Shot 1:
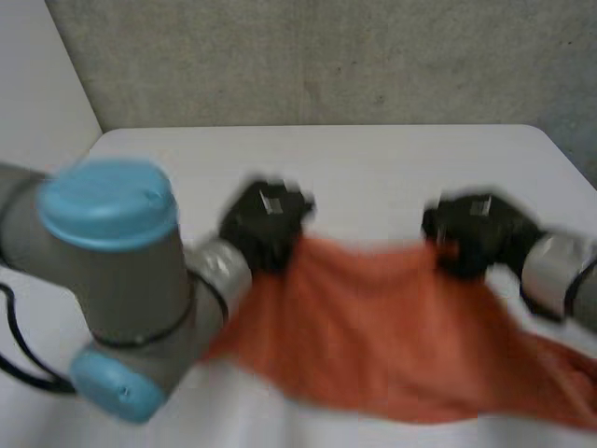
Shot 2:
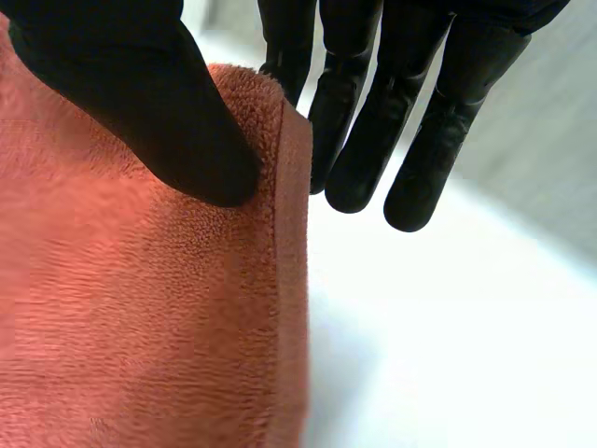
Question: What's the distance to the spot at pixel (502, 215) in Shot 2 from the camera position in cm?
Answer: 59.8 cm

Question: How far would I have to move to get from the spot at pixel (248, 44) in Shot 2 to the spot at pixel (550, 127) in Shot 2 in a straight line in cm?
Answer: 62.6 cm

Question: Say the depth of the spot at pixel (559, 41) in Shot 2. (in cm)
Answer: 54.3 cm

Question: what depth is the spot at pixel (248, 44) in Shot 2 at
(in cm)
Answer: 83.1 cm

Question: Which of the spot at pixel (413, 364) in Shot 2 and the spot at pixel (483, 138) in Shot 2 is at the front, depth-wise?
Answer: the spot at pixel (413, 364) in Shot 2

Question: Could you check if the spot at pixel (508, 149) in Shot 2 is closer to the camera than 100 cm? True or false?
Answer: true

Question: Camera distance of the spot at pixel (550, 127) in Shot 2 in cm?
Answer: 58.1 cm

